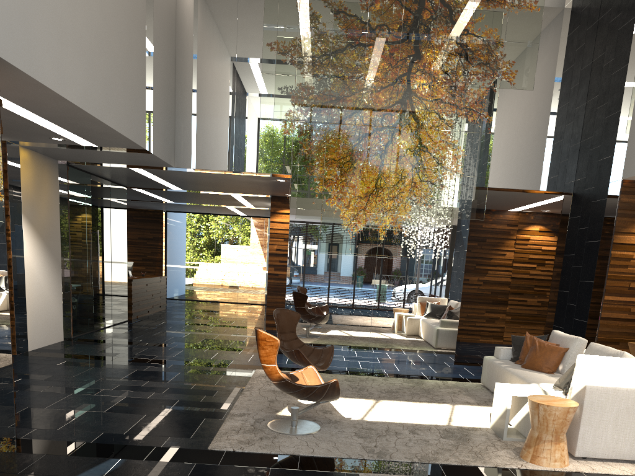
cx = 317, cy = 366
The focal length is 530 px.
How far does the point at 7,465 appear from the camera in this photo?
147 inches

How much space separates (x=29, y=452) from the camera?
3980 mm

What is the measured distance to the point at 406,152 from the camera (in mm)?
7263

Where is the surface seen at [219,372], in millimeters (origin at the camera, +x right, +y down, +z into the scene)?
(-1308, 77, 7118)

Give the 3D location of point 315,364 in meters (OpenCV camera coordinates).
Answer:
(-0.03, -0.03, 6.50)

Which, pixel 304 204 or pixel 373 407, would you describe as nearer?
pixel 373 407

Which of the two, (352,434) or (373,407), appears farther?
(373,407)

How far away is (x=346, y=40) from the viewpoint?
7003mm

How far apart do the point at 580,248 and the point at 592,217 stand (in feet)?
1.55

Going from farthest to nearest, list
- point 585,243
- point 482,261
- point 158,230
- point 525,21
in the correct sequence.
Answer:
point 158,230 > point 482,261 > point 585,243 > point 525,21

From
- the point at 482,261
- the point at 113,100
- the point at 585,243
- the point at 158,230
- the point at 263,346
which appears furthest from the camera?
the point at 158,230

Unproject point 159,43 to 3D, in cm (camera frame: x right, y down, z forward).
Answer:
(-211, -430, 712)

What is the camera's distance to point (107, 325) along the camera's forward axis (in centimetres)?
1051

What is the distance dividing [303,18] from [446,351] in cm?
518

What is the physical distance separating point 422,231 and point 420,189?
1.08 metres

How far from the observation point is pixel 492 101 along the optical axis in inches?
281

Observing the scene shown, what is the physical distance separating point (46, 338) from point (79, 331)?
1093 millimetres

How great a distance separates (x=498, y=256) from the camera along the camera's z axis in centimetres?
1128

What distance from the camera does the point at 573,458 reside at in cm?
458

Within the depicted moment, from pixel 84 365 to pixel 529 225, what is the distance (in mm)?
9035

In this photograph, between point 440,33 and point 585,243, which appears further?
point 585,243

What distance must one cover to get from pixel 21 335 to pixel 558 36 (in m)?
8.83

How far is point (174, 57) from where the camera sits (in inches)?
309
